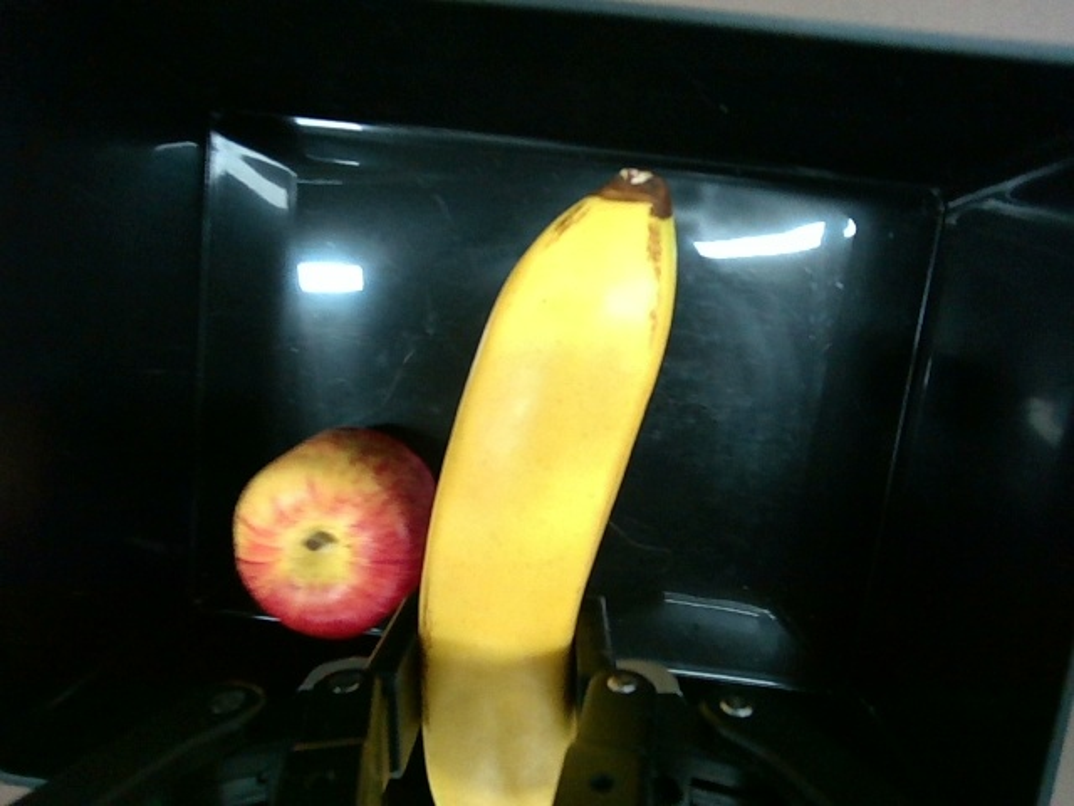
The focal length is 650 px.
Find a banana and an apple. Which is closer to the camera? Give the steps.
Banana: at (568, 356), depth ~ 11.6 cm
Apple: at (329, 528), depth ~ 21.7 cm
Compare the depths: 11.6 < 21.7
Answer: banana
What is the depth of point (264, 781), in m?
0.105
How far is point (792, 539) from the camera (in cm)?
27.5
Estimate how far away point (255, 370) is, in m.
0.277
